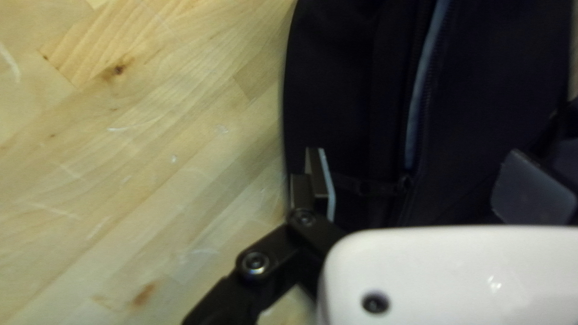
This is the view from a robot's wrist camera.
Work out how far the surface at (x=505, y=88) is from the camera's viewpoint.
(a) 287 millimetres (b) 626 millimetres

a

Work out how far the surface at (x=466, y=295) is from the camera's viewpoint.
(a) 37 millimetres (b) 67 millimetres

b

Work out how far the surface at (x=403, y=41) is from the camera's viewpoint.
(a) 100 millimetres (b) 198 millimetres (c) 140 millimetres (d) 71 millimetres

b

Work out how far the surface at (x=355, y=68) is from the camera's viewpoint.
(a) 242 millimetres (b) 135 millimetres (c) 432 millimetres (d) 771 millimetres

a

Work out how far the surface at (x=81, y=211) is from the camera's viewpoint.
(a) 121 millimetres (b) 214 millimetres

b

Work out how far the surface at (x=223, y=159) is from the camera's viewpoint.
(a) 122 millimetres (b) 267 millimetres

b

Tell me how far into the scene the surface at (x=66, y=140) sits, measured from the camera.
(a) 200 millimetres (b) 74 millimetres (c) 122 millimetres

a

